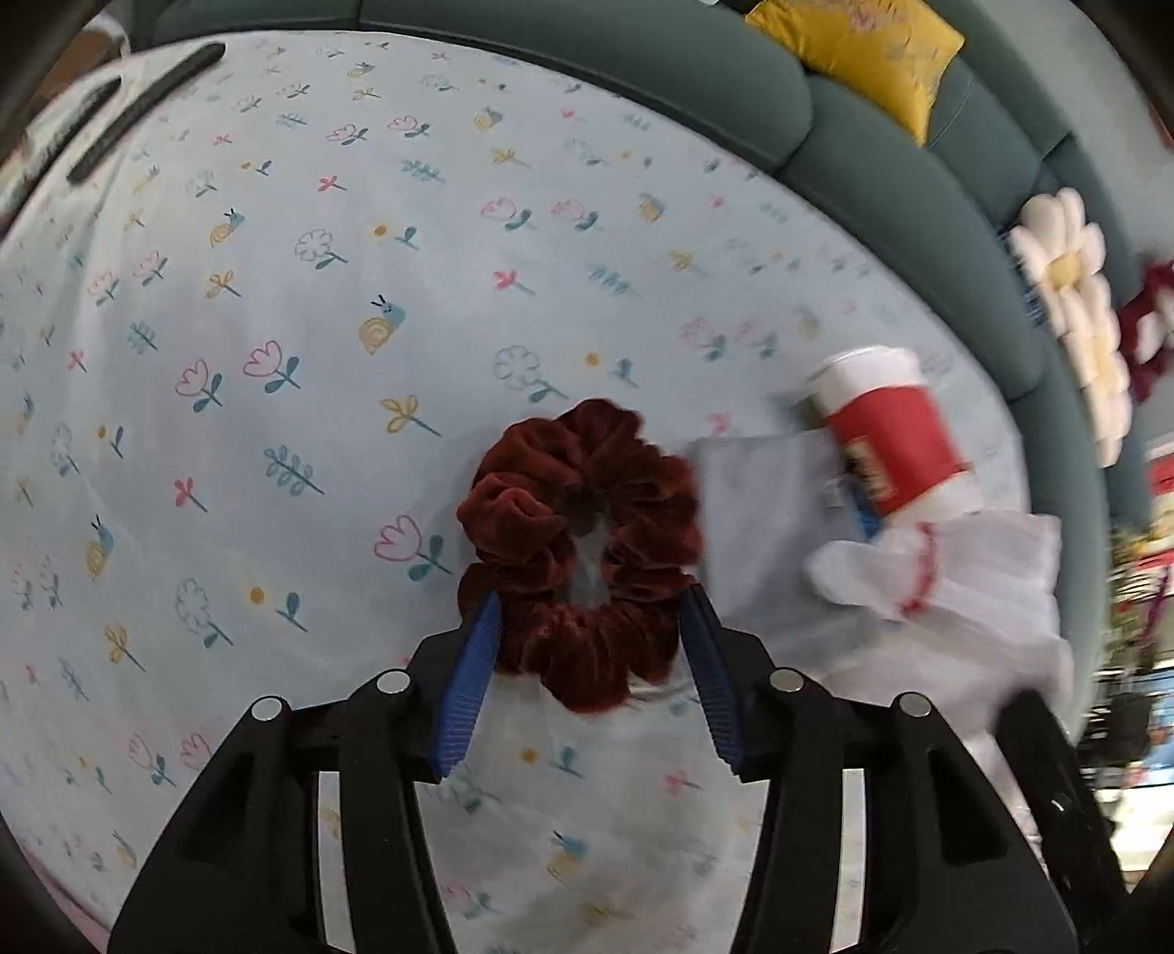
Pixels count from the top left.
Is the part of the grey cloth at (772, 505) lost if only the left half of the frame is kept? -> Yes.
If someone accidentally deleted half the image and the part of the grey cloth at (772, 505) vanished, which half went, right or left? -> Right.
